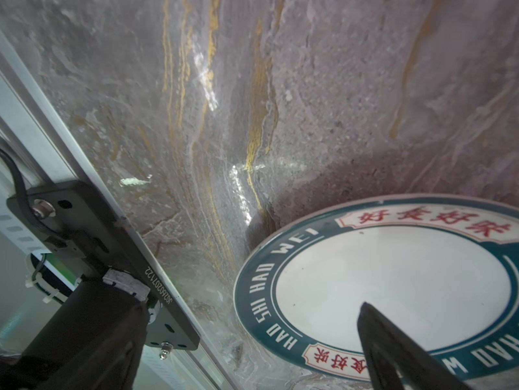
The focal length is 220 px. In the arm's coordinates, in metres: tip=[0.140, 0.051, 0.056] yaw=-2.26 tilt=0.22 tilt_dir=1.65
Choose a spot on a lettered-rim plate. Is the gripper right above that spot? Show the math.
Lettered-rim plate: pixel (504, 229)
Going straight down, the gripper lands at: (259, 254)
Offset right in the picture ≈ 0.107 m
Offset up in the picture ≈ 0.029 m
Picture right, in the arm's axes = (cos(yaw), sin(yaw)) = (cos(-2.26), sin(-2.26)) = (-0.636, -0.772)
Picture up, in the arm's axes = (-sin(yaw), cos(yaw)) = (0.772, -0.636)
Move = offset right × picture right + offset up × picture up = 0.107 × (-0.636, -0.772) + 0.029 × (0.772, -0.636) = (-0.046, -0.101) m
Target = tip + move = (0.140, 0.051) + (-0.046, -0.101) = (0.094, -0.050) m
Length of the move = √((-0.046)² + (-0.101)²) = 0.111 m
Lined up (within 0.02 m)? 0.111 ≥ 0.02, so no
